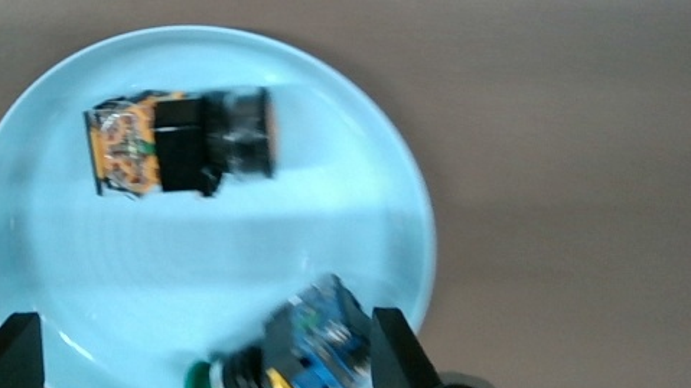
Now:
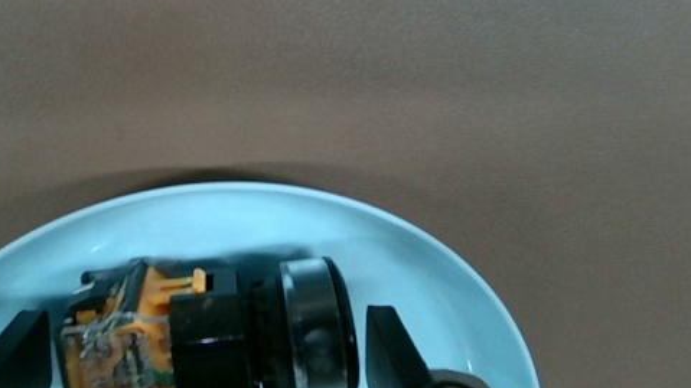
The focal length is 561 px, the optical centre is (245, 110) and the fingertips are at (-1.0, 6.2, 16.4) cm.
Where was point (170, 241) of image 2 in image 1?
[166, 77]
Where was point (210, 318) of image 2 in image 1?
[180, 113]
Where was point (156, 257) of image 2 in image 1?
[156, 90]
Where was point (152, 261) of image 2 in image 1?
[153, 91]
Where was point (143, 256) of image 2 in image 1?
[148, 89]
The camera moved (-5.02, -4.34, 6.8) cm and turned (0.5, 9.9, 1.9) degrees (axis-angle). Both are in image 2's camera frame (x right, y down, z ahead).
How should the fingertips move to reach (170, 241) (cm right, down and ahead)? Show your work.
Same point in image 1: (166, 77)
Lens distortion: small
Without the rotation = (166, 77) rotated by (-0.5, -9.9, -1.9) degrees = (63, 85)
Disparity in y = 85 - 241 = -156 px
Pixels from centre = 85 - 110 = -25 px
Depth = (focal length * move down - pixels from centre * move ahead) / disparity = (561 * (-4.34) - (-25) * 6.8) / (-156) = (-2434.74 - (-170)) / (-156) = -2264.74 / (-156) = 14.5 cm
Right of the camera = (x - centre x) * depth / focal length = (170 - 245) * 14.5 / 561 = -1.9 cm
Down from the camera = (y - centre y) * depth / focal length = (241 - 110) * 14.5 / 561 = 3.4 cm
Offset = (right, down, depth) - fingertips = (-1.9, 3.4, 14.5) - (-1.0, 6.2, 16.4) = (-0.9, -2.8, -1.9) cm
Between the fingers? no
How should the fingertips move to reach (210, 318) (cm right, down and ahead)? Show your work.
Same point in image 1: (180, 113)
Lens distortion: small
Without the rotation = (180, 113) rotated by (-0.5, -9.9, -1.9) degrees = (79, 122)
Disparity in y = 122 - 318 = -196 px
Pixels from centre = 122 - 110 = 12 px
Depth = (focal length * move down - pixels from centre * move ahead) / disparity = (561 * (-4.34) - 12 * 6.8) / (-196) = (-2434.74 - 81.6) / (-196) = -2516.34 / (-196) = 12.8 cm
Right of the camera = (x - centre x) * depth / focal length = (210 - 245) * 12.8 / 561 = -0.8 cm
Down from the camera = (y - centre y) * depth / focal length = (318 - 110) * 12.8 / 561 = 4.7 cm
Offset = (right, down, depth) - fingertips = (-0.8, 4.7, 12.8) - (-1.0, 6.2, 16.4) = (0.2, -1.5, -3.6) cm
Between the fingers? maybe
